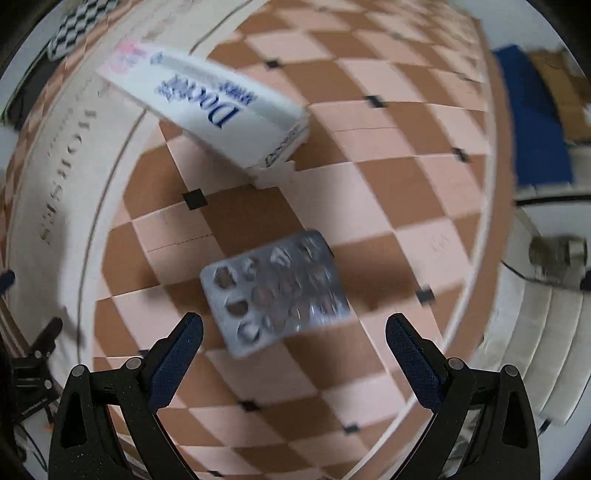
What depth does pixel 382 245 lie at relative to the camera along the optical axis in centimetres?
13.7

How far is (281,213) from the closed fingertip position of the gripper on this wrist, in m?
0.06

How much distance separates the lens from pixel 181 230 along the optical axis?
0.427 ft

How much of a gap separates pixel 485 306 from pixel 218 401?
0.23 meters

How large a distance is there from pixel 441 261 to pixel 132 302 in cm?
22.3

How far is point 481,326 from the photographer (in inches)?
5.64

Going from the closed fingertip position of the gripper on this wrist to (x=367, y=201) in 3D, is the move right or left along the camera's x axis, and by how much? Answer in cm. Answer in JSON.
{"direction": "right", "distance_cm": 4.5}

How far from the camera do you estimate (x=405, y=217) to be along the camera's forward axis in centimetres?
13.7

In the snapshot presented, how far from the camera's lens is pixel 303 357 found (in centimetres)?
13.8

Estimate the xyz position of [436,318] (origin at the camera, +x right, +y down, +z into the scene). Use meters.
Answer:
(0.107, 0.050, 0.141)

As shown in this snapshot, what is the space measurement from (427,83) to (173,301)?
0.919 feet

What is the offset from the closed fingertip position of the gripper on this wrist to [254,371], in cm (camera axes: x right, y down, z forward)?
(-2.8, 4.4, 0.6)

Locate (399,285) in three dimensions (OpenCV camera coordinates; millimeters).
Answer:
(70, 23, 139)

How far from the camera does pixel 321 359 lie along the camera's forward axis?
0.453ft

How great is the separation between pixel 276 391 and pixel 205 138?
0.542ft

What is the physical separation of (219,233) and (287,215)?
4.3 centimetres

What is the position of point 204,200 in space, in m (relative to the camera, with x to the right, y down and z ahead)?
(-0.057, -0.032, 0.132)

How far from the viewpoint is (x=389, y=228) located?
0.450 feet

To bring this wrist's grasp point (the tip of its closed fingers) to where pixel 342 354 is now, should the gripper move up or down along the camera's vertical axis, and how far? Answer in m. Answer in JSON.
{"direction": "down", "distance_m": 0.032}

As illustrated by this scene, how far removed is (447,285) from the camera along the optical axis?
0.461 feet

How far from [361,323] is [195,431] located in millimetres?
164

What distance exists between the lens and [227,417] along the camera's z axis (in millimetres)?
133
